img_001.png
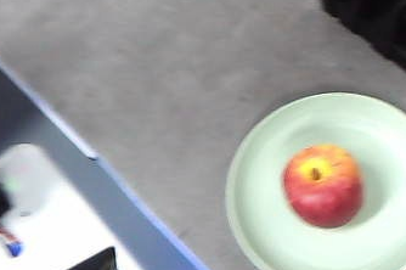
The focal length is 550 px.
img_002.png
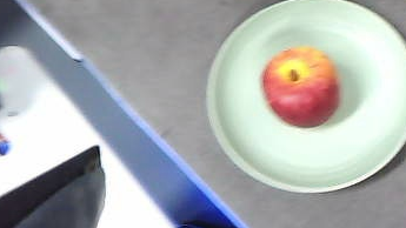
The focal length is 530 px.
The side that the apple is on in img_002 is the right.
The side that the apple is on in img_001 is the right.
